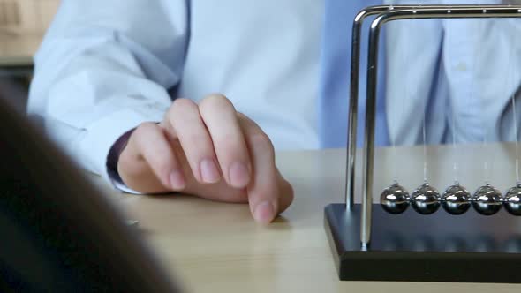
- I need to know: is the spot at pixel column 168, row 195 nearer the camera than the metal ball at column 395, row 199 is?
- No.
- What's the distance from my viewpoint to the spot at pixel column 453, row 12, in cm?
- 62.0 centimeters.
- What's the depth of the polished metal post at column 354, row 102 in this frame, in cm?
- 66.0 centimeters.
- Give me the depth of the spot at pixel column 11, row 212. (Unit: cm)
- 32.1 centimeters.
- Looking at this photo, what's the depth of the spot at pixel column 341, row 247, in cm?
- 61.3 centimeters.
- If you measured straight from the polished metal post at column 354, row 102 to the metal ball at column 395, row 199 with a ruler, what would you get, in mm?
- 67 millimeters.
